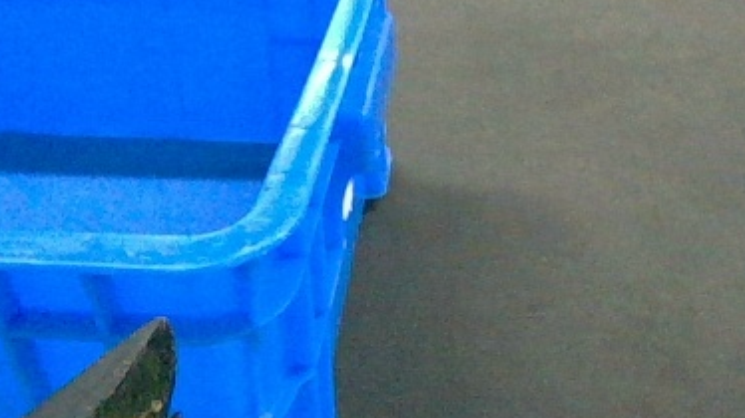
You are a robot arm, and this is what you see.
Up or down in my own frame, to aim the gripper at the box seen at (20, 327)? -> down
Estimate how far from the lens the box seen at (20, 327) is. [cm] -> 21.4
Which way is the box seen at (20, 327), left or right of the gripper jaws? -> left
